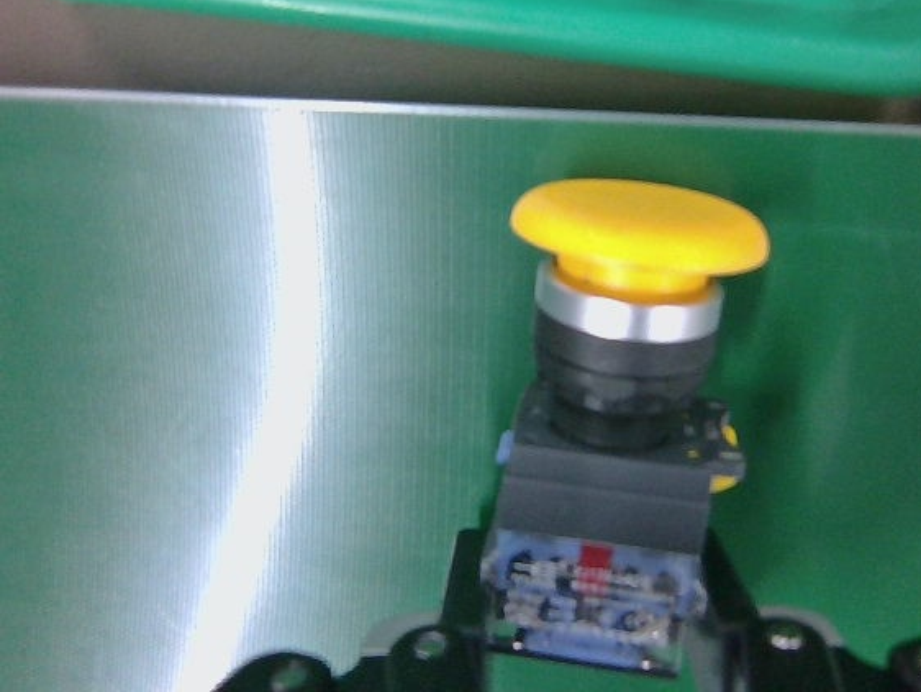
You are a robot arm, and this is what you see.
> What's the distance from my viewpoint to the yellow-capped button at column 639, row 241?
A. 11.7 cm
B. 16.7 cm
A. 11.7 cm
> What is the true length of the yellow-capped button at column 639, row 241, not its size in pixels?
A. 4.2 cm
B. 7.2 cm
A. 4.2 cm
